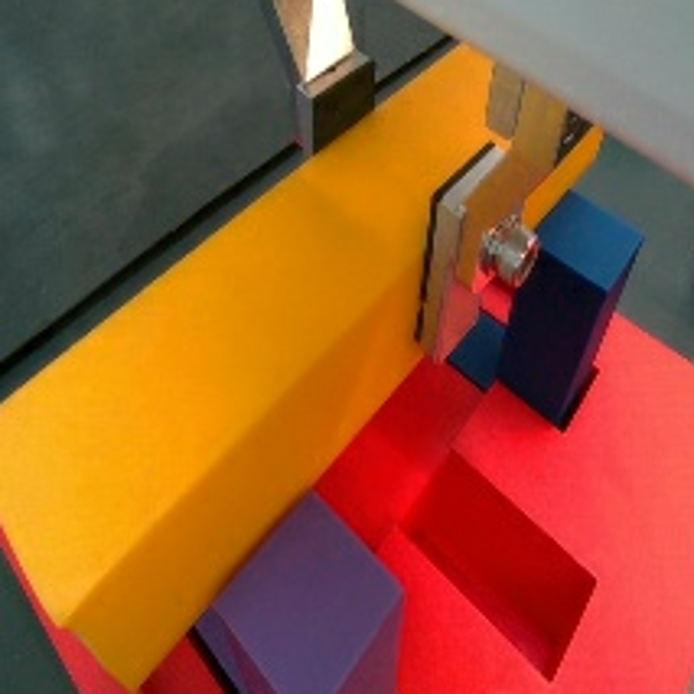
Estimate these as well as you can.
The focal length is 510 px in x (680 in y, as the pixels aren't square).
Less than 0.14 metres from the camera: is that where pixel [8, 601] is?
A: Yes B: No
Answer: B
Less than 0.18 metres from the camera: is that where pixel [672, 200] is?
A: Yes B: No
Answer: B
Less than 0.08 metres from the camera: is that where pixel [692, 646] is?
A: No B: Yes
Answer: A
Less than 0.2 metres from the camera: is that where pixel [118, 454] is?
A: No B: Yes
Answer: B
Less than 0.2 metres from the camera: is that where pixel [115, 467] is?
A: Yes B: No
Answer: A
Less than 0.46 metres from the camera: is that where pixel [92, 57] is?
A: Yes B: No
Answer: A
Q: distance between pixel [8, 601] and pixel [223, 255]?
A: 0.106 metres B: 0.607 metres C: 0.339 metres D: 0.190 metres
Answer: D
